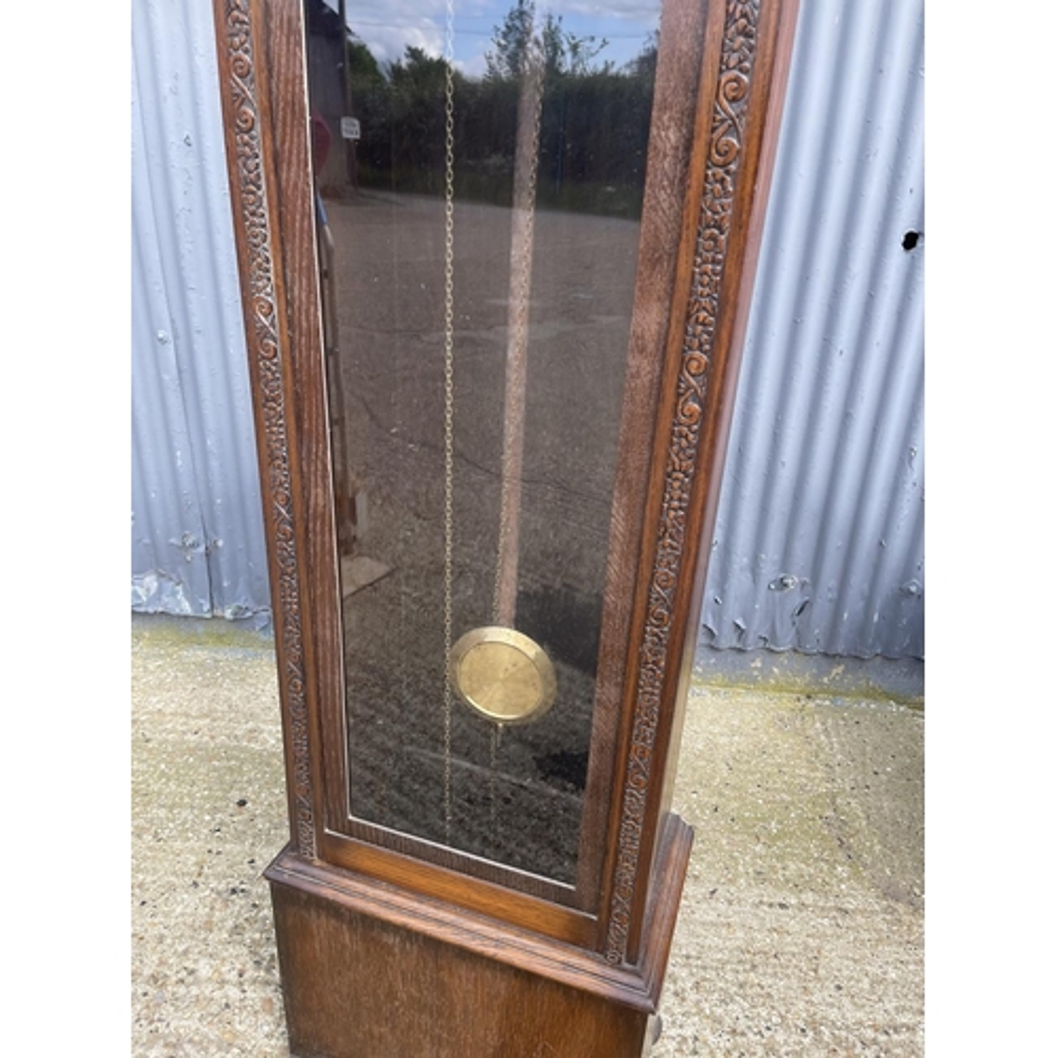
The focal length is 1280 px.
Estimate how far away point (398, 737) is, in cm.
121.8
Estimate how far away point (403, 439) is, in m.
1.10
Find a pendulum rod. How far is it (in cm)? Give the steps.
Pixel: (519, 329)
Edge pixels: (502, 625), (532, 32)
Span in pixels = sqrt((532 - 502)^2 + (625 - 32)^2) = 594 px
Physical span ≈ 47.0 cm
Depth = focal length * physical span / span in pixels = 1280 * 47.0 / 594 = 101.3 cm
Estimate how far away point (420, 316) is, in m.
1.06
